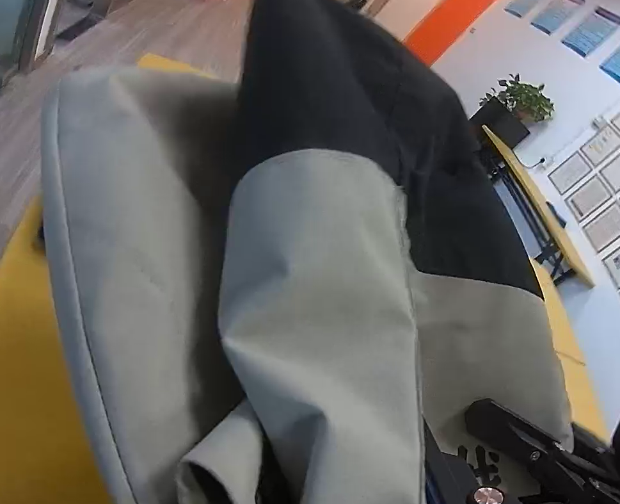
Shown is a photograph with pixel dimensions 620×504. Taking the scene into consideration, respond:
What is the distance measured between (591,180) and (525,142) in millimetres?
816

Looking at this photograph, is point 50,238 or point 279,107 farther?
point 279,107

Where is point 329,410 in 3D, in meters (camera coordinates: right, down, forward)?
(0.004, 0.031, 0.073)

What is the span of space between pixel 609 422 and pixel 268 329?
221.1 cm

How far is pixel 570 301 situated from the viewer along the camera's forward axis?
1992mm

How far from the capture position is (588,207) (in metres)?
2.107

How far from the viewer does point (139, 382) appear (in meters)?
0.071

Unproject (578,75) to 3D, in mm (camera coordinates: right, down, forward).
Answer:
(2166, -1594, 2492)

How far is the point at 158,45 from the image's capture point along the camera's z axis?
248.1 centimetres

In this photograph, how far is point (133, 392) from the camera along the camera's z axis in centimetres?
6.9

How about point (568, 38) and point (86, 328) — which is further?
point (568, 38)

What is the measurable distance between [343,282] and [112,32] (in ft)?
10.306

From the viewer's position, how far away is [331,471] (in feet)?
0.218

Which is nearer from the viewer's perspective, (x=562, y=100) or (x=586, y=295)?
(x=586, y=295)

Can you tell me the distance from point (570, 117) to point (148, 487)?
3371 millimetres

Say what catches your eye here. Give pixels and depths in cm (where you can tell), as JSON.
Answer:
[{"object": "yellow table", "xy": [5, 412]}, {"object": "grey-and-black jacket", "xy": [318, 296], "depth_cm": 8.6}]

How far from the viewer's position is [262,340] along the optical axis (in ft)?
0.262

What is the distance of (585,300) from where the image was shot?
1.896m
